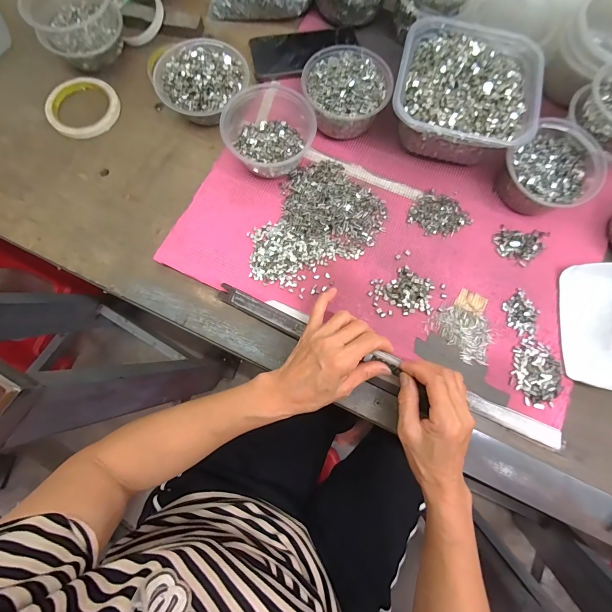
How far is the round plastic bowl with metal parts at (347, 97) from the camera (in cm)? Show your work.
Opposite edges: (346, 44), (346, 139)
Real size ≈ 12.9 cm
Apparent size = 139 - 44 = 95 px
Focal length ≈ 330 px
Distance = focal length · real size / apparent size = 330 · 12.9 / 95 = 44.8 cm
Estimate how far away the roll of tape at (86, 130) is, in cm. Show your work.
Opposite edges: (44, 107), (121, 107)
Real size ≈ 11.1 cm
Apparent size = 121 - 44 = 77 px
Distance = focal length · real size / apparent size = 330 · 11.1 / 77 = 47.6 cm
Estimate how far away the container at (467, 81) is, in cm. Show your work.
Opposite edges: (394, 88), (542, 88)
Real size ≈ 20.0 cm
Apparent size = 542 - 394 = 148 px
Distance = focal length · real size / apparent size = 330 · 20.0 / 148 = 44.6 cm
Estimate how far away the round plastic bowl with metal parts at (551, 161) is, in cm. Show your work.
Opposite edges: (499, 173), (607, 173)
Real size ≈ 13.9 cm
Apparent size = 607 - 499 = 108 px
Distance = focal length · real size / apparent size = 330 · 13.9 / 108 = 42.5 cm
